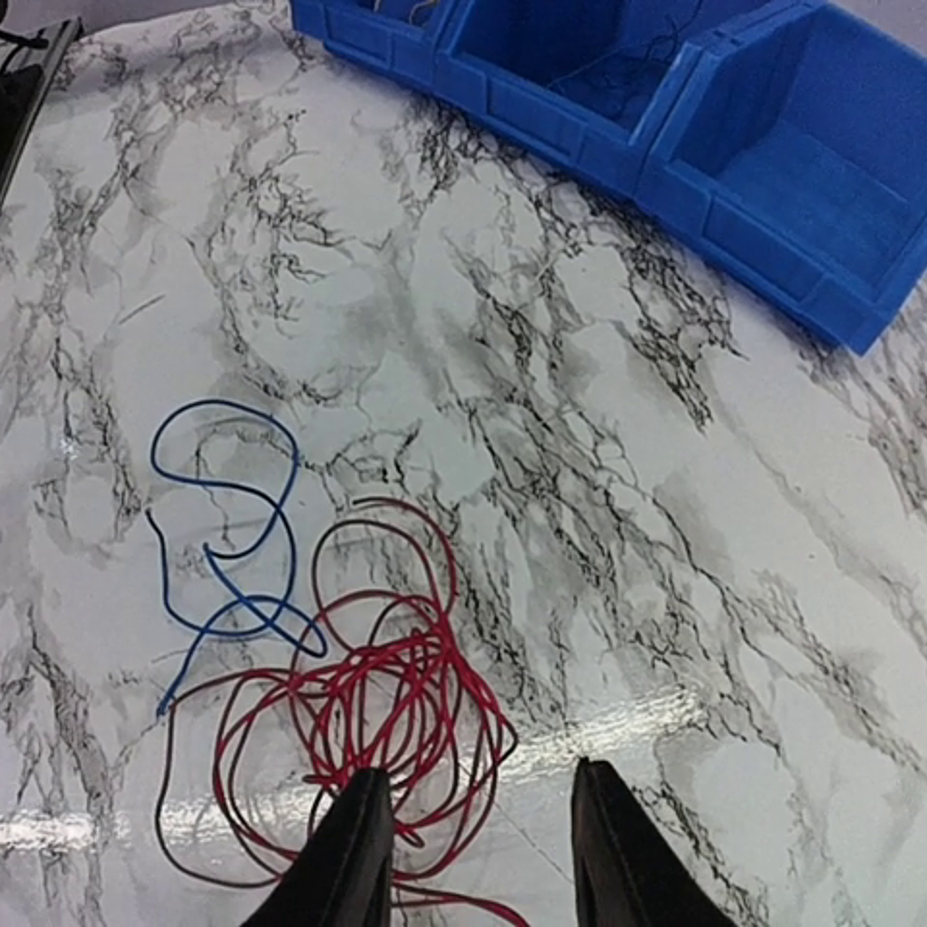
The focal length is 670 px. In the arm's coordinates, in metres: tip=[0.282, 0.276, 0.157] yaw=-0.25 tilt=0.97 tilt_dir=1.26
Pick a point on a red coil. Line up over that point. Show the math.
Red coil: pixel (398, 703)
Where the gripper would land: (447, 799)
Offset right in the image ≈ -0.017 m
Offset up in the image ≈ 0.036 m
Image right, in the arm's axes = (cos(yaw), sin(yaw)) = (cos(-0.25), sin(-0.25)) = (0.969, -0.247)
Image up, in the arm's axes = (-sin(yaw), cos(yaw)) = (0.247, 0.969)
Move = offset right · image right + offset up · image up = -0.017 · (0.969, -0.247) + 0.036 · (0.247, 0.969) = (-0.008, 0.039) m
New position = tip + move = (0.282, 0.276) + (-0.008, 0.039) = (0.274, 0.315) m
Distance to move = √((-0.008)² + 0.039²) = 0.040 m
Already lined up (within 0.02 m)? 0.040 ≥ 0.02, so no
